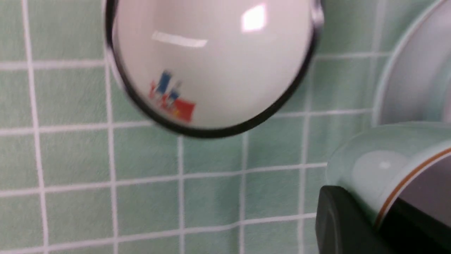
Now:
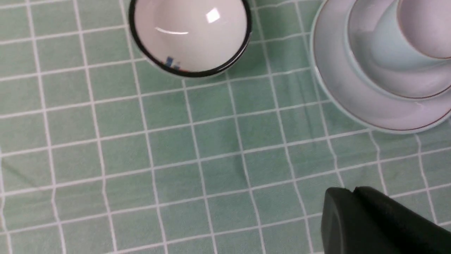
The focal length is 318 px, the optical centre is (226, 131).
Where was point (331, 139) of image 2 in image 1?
hidden
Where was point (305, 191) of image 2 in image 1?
out of view
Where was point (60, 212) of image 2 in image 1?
out of view
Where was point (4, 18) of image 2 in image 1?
out of view
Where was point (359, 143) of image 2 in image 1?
hidden
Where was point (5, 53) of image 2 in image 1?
out of view
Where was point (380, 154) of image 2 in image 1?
hidden
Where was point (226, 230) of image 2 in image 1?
out of view
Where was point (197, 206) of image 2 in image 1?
out of view
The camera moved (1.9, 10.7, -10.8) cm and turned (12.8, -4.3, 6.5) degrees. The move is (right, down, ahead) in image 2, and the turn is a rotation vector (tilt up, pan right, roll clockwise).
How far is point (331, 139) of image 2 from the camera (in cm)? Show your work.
Match in image 1: hidden, so can't triangulate
Depth ≈ 34.8 cm
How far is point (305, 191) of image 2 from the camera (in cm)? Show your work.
Match in image 1: out of view, so can't triangulate
Depth ≈ 33.7 cm
